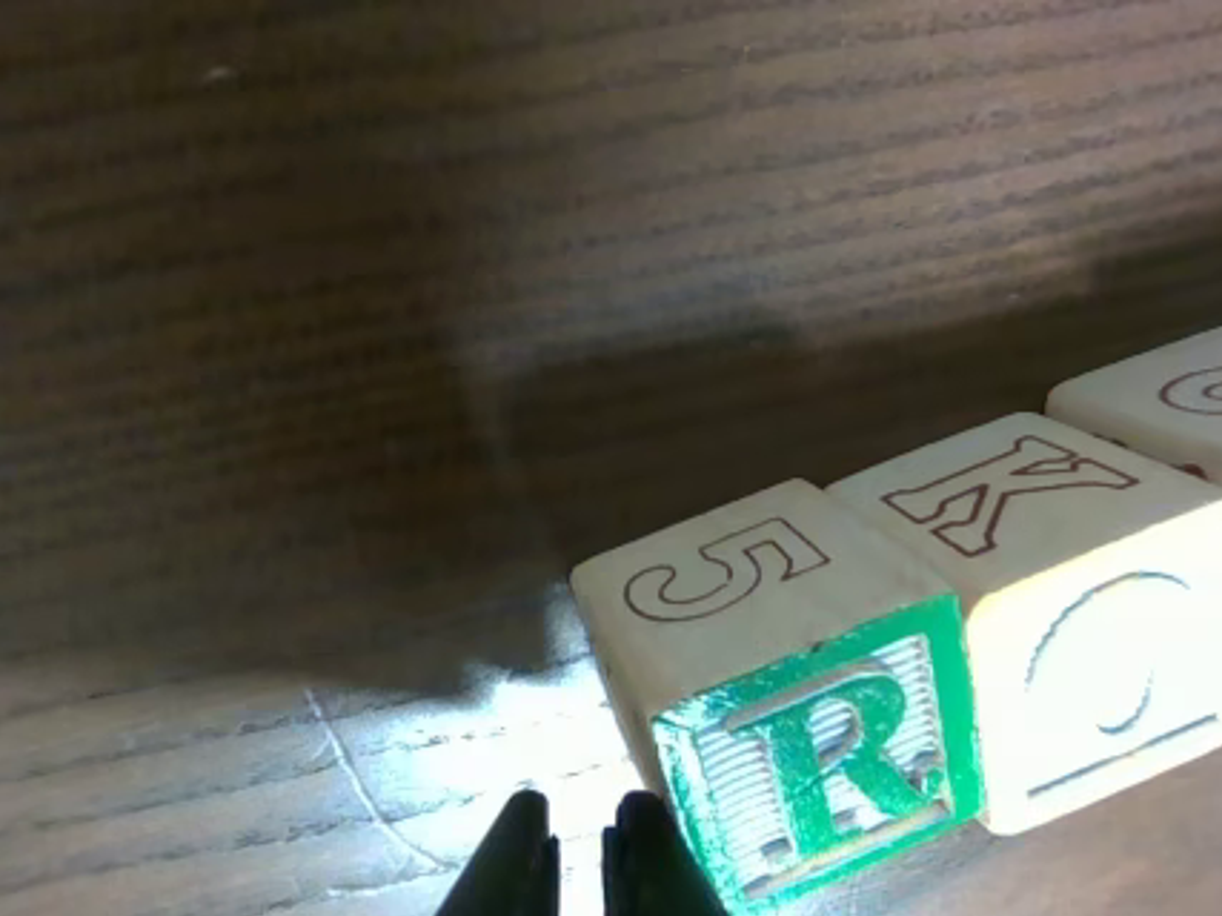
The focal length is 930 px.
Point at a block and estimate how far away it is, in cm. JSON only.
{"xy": [774, 628], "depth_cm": 8.2}
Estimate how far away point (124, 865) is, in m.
0.10
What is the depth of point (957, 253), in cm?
9.9
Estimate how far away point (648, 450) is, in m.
0.10
